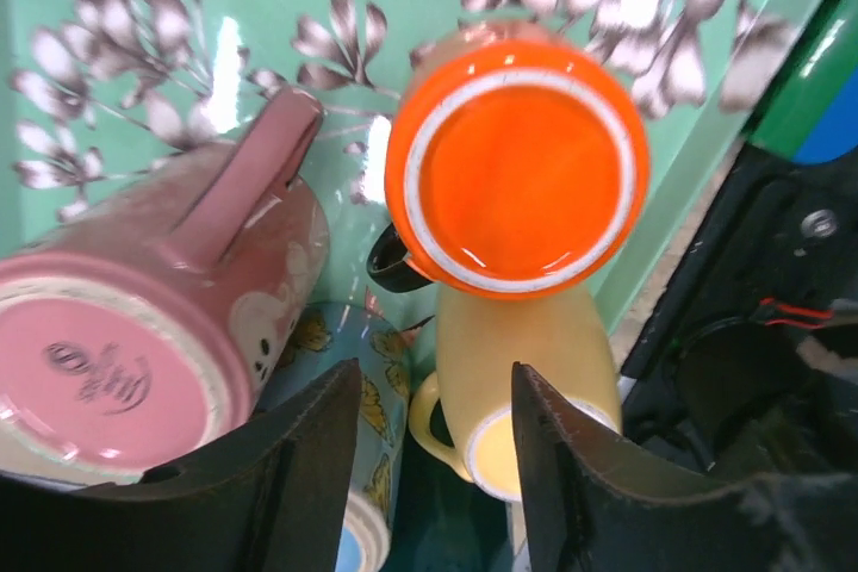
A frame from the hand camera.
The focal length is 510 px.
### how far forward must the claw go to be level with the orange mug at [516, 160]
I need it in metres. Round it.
0.05 metres.

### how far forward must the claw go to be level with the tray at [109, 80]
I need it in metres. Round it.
0.13 metres.

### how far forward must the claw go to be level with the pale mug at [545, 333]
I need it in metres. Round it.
0.03 metres.

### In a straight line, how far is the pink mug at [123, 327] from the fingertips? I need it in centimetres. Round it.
9 centimetres.

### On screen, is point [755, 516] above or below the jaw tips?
Below.

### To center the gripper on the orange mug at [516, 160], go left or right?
Right.

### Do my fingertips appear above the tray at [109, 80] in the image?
No.

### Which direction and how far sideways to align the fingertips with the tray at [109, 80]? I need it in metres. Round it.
Left: 0.14 metres.

